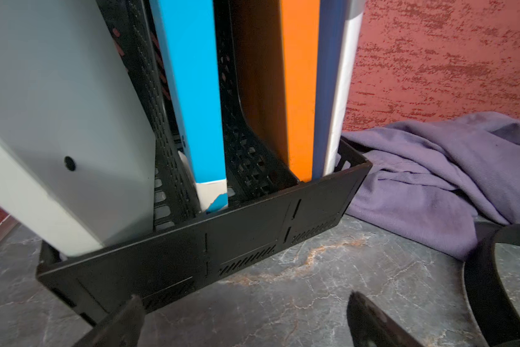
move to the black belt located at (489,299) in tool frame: right 22.0cm, then down 8.3cm, then forward 6.2cm
